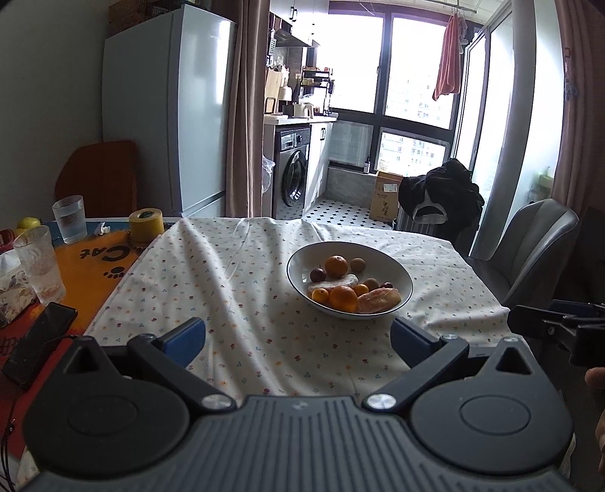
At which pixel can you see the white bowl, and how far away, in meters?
[407, 276], 0.446 meters

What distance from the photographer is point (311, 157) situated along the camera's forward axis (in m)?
2.299

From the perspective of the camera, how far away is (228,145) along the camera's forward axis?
1226mm

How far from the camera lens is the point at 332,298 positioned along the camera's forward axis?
39.0cm

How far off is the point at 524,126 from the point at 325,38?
2.176 metres

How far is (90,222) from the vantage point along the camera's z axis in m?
0.589

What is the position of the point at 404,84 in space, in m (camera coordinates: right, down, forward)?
(1.047, -1.666, 2.287)

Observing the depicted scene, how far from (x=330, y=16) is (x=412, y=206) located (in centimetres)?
244.8

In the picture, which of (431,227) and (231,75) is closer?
(231,75)

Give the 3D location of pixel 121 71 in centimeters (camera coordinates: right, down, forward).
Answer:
(-76.1, -78.0, 84.0)

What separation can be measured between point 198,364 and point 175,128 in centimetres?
90.3

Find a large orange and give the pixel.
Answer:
(336, 265)

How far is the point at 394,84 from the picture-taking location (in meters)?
2.323

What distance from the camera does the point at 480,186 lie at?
5.152ft

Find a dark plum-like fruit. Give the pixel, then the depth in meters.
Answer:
(318, 274), 0.455 meters

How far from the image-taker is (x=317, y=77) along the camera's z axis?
8.168 feet

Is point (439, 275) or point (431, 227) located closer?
point (439, 275)

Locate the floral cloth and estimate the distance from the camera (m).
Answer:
[226,287], 0.429 m

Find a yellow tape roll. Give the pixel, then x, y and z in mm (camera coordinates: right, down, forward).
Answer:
[146, 224], at (-322, -59, 534)

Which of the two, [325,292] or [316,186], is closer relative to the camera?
[325,292]

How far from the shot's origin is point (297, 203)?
2231 millimetres

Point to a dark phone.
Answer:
[38,342]

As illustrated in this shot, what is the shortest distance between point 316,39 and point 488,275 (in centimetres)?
237.4
